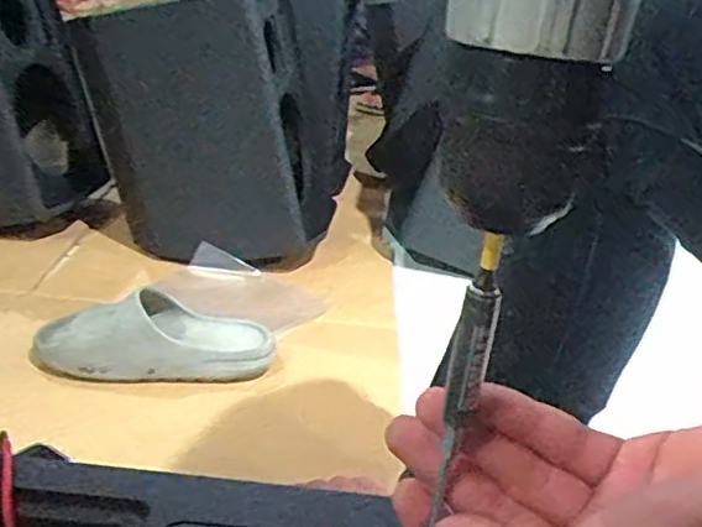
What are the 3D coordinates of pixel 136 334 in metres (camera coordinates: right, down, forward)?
(-0.249, 0.083, 0.838)

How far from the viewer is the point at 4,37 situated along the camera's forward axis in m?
1.032

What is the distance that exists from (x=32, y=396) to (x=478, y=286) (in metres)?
0.733

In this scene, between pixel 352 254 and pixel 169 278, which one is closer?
pixel 169 278

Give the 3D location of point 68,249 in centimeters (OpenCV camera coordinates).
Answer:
(-44.4, -2.2, 113.3)

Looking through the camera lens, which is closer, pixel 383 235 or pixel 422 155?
pixel 383 235

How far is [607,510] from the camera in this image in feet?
0.659

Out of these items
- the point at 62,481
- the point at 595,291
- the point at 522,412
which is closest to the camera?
the point at 522,412

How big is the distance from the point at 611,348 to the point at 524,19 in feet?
1.219

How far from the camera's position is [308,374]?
88.9 cm

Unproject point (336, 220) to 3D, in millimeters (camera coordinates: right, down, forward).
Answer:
(-25, -76, 1288)

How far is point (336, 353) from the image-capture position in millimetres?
943

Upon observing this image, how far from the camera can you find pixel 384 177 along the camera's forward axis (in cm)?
164.3

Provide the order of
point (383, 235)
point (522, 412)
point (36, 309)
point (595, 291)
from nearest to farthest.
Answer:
point (522, 412), point (595, 291), point (36, 309), point (383, 235)

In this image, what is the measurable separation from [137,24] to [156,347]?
1.737 feet

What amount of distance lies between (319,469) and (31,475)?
542 mm

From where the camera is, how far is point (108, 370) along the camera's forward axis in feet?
2.732

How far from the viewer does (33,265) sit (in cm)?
108.4

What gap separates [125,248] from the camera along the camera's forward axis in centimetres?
116.8

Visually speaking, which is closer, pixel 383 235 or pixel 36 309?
pixel 36 309

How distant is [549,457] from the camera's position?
0.802 ft

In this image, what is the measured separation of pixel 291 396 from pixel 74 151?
74.1cm

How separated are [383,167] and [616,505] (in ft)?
4.803
